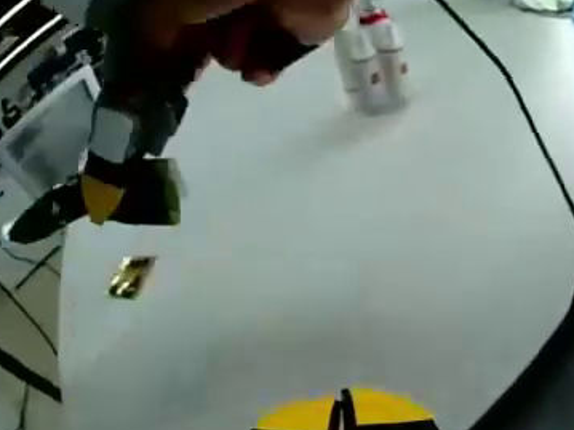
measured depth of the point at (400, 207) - 303 mm
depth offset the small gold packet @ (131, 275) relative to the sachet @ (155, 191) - 180 mm
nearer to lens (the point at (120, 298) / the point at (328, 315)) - The point at (328, 315)
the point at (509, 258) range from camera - 221 mm
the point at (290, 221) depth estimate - 344 mm
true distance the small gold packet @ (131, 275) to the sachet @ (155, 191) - 228 mm
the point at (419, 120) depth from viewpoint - 394 mm
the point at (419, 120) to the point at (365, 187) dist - 137 mm
